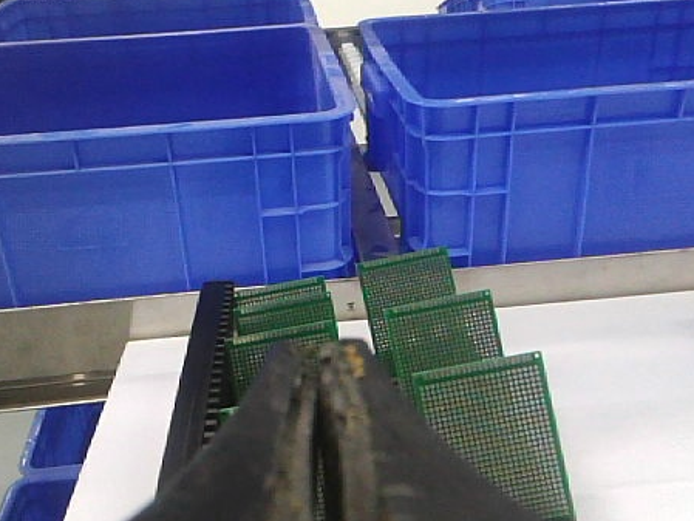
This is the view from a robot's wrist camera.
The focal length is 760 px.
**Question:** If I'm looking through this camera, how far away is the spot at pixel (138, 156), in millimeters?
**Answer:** about 561 mm

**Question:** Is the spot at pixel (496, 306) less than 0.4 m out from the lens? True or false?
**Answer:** false

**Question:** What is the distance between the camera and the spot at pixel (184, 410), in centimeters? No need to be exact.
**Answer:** about 35 cm

